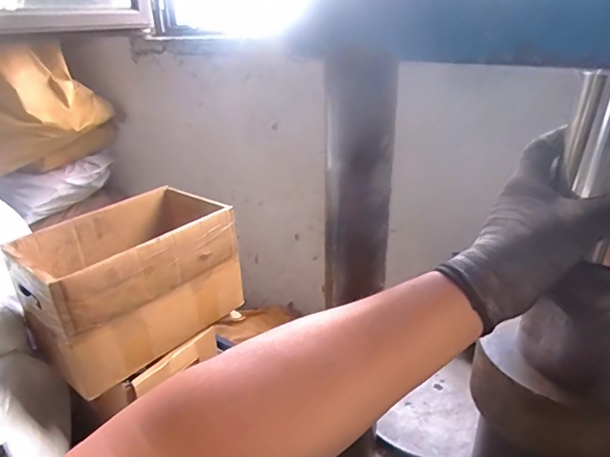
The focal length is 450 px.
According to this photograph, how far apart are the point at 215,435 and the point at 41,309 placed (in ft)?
1.555

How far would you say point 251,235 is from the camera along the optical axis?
53.53 inches

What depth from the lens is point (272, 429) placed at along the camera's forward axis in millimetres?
270

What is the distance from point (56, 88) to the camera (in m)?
1.144

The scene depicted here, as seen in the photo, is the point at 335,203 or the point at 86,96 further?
the point at 86,96

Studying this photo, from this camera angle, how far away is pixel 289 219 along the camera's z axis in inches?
49.77

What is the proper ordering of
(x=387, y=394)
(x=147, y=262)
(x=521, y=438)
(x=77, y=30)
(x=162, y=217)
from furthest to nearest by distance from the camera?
1. (x=77, y=30)
2. (x=162, y=217)
3. (x=147, y=262)
4. (x=521, y=438)
5. (x=387, y=394)

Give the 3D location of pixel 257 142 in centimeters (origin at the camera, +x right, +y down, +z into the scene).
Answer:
(-12.9, -23.1, 121.2)

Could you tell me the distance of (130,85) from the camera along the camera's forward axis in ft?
4.196

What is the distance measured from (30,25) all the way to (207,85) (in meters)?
0.429

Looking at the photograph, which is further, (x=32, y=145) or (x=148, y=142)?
(x=148, y=142)

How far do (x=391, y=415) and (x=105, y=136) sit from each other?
1214 millimetres

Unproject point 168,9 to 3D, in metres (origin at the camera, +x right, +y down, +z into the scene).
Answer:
(-0.400, -0.642, 1.319)

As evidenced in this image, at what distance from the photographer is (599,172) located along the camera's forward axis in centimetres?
34.0

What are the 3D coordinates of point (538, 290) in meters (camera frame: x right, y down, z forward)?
(0.174, 0.046, 0.342)

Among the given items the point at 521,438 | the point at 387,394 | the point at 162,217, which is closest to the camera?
the point at 387,394

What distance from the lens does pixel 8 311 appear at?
67.0 cm

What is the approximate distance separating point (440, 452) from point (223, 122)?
3.226 ft

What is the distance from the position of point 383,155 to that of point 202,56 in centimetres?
91.6

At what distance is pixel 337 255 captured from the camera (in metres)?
0.453

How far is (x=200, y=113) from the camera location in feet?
4.196

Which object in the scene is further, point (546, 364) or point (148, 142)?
point (148, 142)

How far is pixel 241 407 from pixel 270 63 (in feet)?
3.154
